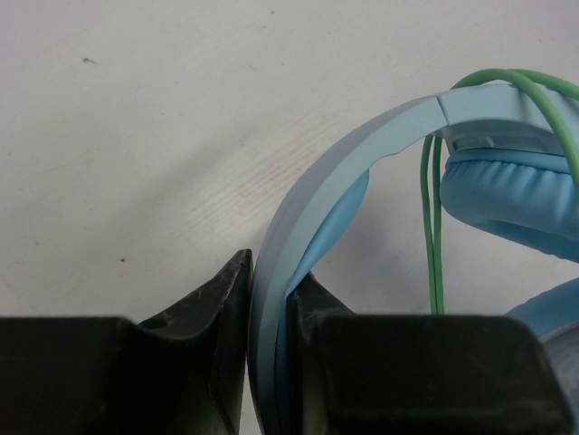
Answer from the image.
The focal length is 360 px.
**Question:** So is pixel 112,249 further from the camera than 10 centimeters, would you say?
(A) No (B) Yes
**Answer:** B

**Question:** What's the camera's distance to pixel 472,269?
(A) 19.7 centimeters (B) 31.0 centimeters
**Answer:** B

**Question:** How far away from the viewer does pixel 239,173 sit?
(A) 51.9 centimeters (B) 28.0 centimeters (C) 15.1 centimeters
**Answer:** B

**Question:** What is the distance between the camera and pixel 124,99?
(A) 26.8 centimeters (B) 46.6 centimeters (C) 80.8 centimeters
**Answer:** A

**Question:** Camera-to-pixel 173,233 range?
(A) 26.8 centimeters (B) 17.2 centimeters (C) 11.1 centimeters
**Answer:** A

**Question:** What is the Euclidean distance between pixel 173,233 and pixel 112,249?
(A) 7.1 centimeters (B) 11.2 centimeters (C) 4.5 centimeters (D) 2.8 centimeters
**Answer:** C

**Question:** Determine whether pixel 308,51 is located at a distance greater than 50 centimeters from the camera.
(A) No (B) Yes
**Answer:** A

